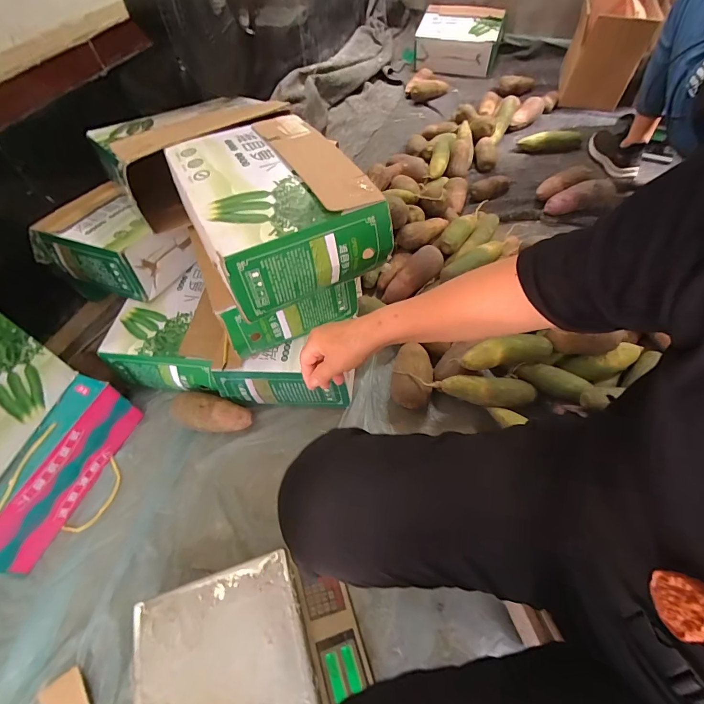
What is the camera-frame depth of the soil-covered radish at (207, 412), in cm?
79.6
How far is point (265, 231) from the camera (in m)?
0.592
